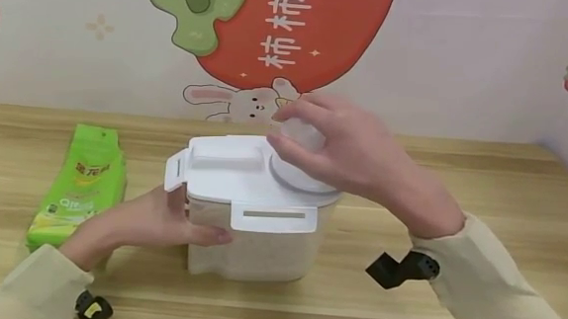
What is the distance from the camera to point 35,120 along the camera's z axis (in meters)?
0.705

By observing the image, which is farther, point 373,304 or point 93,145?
point 93,145

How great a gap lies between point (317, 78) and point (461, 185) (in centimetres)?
27.0

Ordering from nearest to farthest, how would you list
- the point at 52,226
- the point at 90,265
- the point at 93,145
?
the point at 90,265, the point at 52,226, the point at 93,145

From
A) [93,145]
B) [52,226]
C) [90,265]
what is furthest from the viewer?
[93,145]

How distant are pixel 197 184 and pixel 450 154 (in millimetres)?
516

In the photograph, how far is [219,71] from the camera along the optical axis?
715 millimetres

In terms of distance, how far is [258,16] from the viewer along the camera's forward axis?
647 millimetres

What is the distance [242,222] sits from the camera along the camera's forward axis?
0.449 meters

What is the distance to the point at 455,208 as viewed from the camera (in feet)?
1.396

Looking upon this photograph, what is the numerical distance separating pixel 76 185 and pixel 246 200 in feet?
0.955

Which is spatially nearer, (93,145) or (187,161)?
(187,161)

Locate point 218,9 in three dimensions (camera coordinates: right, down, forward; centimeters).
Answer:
(-9.0, -23.4, 62.4)

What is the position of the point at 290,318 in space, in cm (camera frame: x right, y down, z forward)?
(0.3, 18.9, 54.8)

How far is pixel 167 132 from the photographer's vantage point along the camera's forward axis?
2.516 feet

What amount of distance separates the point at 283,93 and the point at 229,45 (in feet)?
0.428

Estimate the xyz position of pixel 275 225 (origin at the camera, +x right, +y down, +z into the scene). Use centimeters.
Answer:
(-1.0, 6.7, 45.1)

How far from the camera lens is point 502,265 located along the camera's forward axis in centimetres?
40.9

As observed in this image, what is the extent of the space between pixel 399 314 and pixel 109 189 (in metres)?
0.380

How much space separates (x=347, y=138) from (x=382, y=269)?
13.7cm

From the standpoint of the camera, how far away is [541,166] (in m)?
0.827

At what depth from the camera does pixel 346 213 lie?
0.642m

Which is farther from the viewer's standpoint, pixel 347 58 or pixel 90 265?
pixel 347 58
